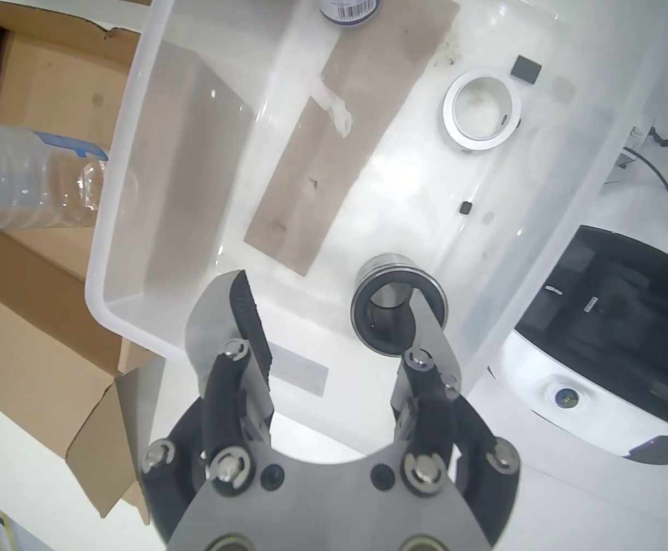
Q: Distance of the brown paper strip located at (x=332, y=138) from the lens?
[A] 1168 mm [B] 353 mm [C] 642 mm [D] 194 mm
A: D
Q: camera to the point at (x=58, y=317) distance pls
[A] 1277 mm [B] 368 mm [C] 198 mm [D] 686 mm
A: C
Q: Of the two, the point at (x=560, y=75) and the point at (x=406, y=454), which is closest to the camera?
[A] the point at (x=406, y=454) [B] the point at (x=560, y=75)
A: A
